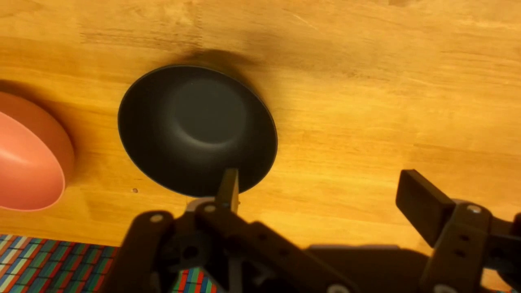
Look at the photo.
Q: Hooking the pink bowl seen at (37,153) and towing it leftward across the picture would take it which way, away from the centre or toward the centre?
A: away from the centre
Q: Starting from the middle of the photo, should the arm slide left or right to avoid the pink bowl seen at (37,153)?
A: right
